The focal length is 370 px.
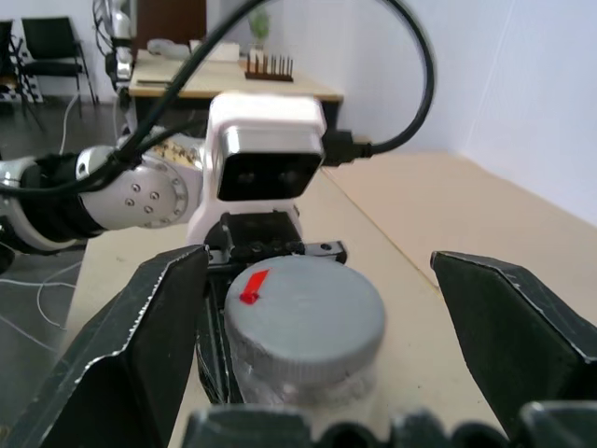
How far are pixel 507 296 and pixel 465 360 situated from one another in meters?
0.02

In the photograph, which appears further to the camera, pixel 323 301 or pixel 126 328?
pixel 323 301

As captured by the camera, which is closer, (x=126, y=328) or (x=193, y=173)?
(x=126, y=328)

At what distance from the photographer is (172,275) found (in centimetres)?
7.4

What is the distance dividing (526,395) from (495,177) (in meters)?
0.86

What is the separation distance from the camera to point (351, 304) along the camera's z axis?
114 mm

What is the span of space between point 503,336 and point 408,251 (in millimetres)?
444

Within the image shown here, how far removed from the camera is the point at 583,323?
0.204 feet

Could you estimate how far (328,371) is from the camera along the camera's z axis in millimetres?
98

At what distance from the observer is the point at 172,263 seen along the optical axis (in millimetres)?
78

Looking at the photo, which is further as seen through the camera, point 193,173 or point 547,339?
point 193,173

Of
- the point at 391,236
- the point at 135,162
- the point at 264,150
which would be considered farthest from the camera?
the point at 391,236

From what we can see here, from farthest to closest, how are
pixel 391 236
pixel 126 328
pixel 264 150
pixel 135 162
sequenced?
pixel 391 236 > pixel 135 162 > pixel 264 150 > pixel 126 328

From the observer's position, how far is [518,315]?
6.8 centimetres

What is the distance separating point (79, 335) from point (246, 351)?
50mm

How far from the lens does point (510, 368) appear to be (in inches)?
2.79

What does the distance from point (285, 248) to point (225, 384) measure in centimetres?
6.5

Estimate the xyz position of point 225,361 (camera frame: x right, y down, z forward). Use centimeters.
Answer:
(-2.4, 4.9, 13.0)

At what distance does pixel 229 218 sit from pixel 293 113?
0.199 ft

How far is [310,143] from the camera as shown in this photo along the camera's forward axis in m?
0.15

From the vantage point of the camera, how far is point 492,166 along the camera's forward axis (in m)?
0.79

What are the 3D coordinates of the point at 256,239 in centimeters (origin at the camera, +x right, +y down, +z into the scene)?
(-1.7, 0.7, 17.0)

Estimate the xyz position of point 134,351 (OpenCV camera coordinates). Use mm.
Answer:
(-26, 21, 59)
